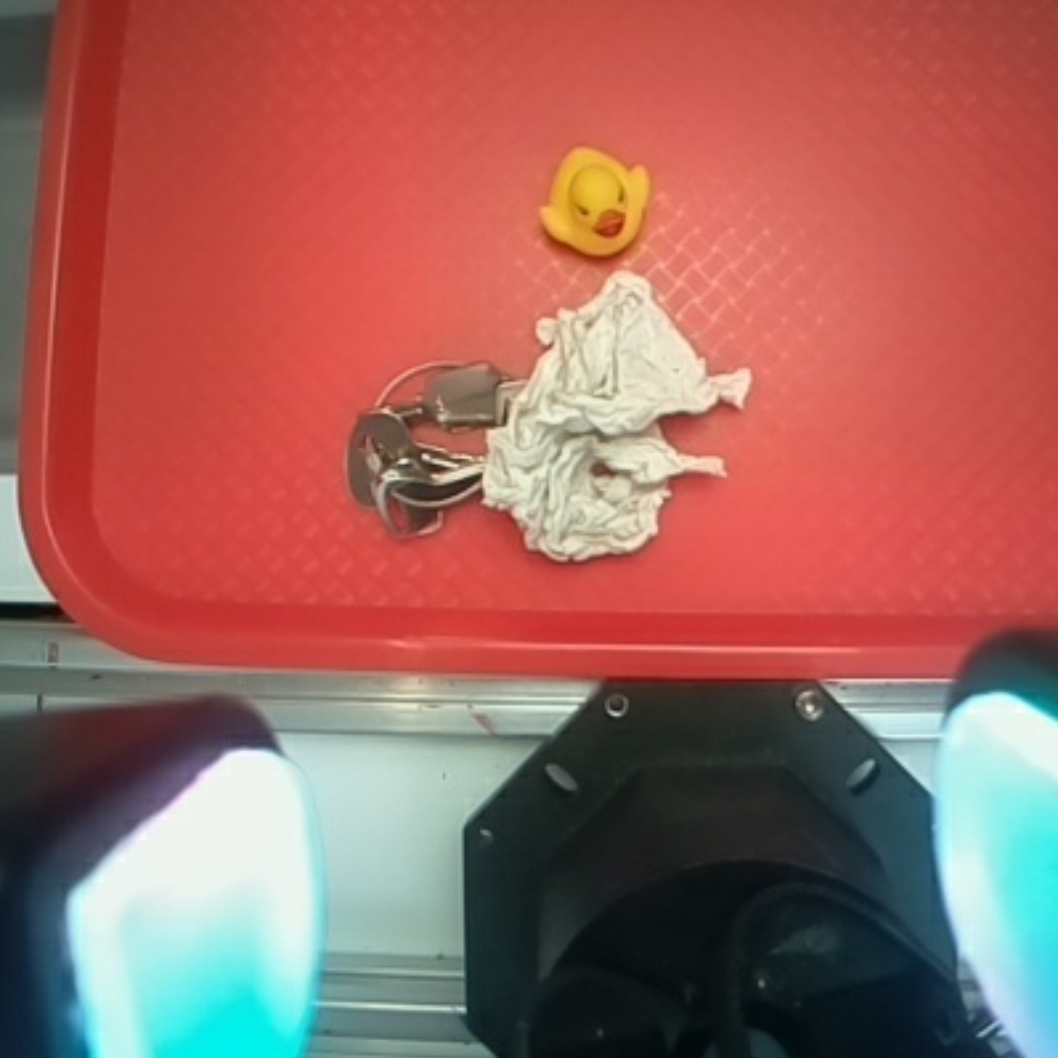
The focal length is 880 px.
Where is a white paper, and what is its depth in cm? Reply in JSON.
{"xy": [595, 414], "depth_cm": 24.4}
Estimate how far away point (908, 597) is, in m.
0.280
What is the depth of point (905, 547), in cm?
28.1
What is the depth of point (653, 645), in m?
0.261
